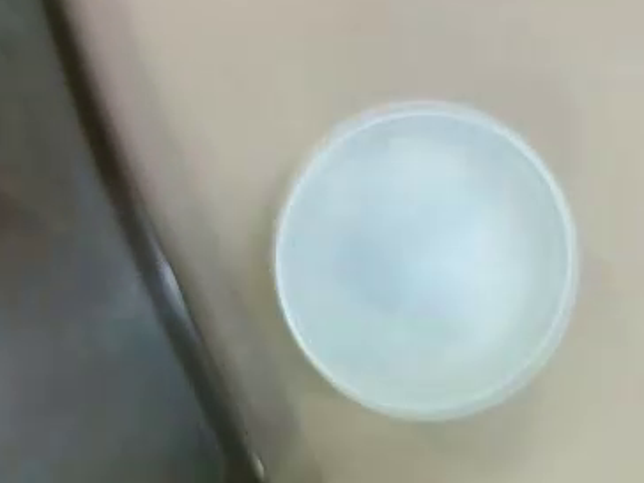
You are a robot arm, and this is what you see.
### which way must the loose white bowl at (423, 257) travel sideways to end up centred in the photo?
left

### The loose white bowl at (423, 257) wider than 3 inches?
yes

